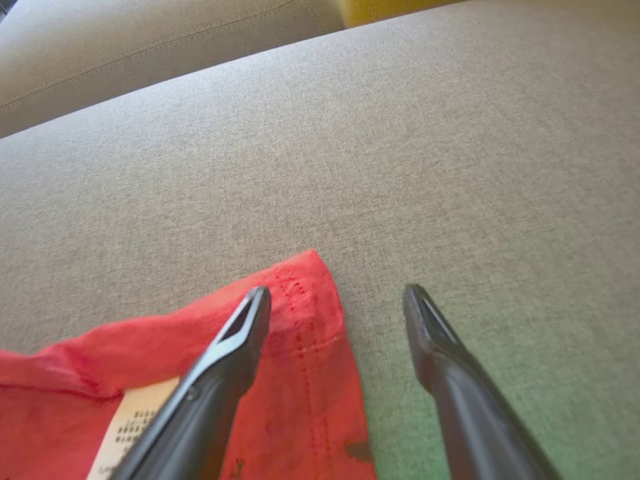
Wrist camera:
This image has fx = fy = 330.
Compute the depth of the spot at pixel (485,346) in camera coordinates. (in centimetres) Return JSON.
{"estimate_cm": 11.0}
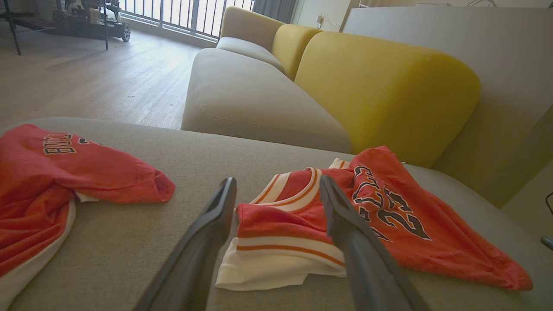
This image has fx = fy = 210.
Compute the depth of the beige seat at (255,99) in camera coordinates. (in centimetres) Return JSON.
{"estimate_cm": 69.7}
